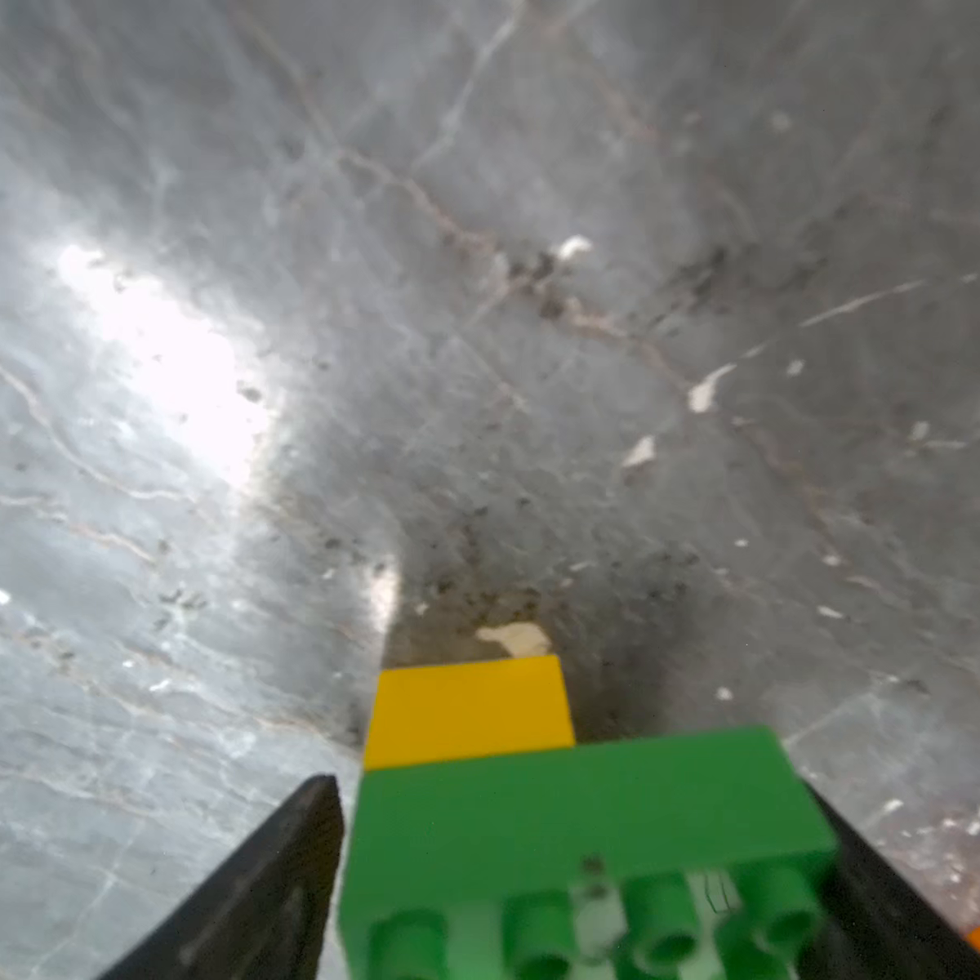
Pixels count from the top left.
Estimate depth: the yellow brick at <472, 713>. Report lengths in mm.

83 millimetres.

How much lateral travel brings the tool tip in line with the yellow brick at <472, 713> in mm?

Left by 15 millimetres.

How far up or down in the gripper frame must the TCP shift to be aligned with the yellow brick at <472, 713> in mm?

Up by 23 millimetres.

